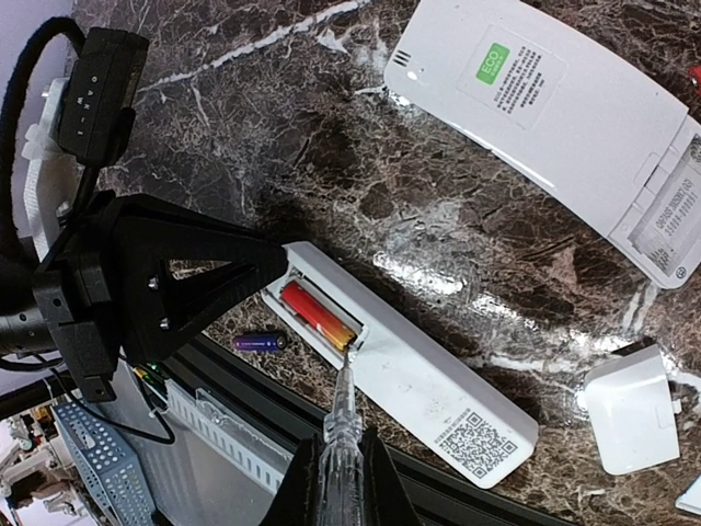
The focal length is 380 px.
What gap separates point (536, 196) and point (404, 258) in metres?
0.063

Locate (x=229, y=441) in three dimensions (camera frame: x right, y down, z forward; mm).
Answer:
(-95, 153, 290)

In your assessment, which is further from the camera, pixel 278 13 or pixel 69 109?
pixel 278 13

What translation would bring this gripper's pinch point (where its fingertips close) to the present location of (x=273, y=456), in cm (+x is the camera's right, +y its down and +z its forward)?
(-5.1, 9.5, 16.4)

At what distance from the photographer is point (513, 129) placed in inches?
4.37

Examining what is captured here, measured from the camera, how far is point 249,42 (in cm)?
18.5

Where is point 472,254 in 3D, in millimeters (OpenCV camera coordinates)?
(54, -4, 147)

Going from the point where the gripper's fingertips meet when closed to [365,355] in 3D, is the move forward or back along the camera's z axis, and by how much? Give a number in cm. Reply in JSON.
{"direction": "forward", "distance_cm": 6.9}

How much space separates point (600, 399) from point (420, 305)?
90 millimetres

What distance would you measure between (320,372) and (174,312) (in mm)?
92

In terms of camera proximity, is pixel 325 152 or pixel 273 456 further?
pixel 273 456

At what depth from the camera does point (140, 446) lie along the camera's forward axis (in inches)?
18.14

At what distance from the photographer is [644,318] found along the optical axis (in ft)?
0.362

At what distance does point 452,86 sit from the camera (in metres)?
0.118

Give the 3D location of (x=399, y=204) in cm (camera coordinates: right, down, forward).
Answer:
(2.6, -2.6, 16.1)

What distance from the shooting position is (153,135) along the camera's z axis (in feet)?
0.843

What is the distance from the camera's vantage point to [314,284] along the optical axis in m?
0.173

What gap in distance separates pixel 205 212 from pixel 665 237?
24.9 centimetres

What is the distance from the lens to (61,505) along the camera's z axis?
216.9 centimetres

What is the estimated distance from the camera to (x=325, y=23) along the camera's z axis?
0.157 m

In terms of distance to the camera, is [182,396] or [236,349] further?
[182,396]

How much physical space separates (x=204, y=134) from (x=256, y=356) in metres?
0.150

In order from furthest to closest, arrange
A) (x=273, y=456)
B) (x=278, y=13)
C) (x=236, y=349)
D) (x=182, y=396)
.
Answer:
(x=182, y=396), (x=273, y=456), (x=236, y=349), (x=278, y=13)

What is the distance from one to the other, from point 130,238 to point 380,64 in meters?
0.127

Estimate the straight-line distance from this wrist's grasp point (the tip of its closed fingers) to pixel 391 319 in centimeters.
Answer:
7.3

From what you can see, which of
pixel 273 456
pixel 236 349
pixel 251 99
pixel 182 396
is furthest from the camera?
pixel 182 396

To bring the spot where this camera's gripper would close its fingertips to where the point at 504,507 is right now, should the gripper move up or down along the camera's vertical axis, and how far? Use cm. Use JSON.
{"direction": "down", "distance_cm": 8.1}
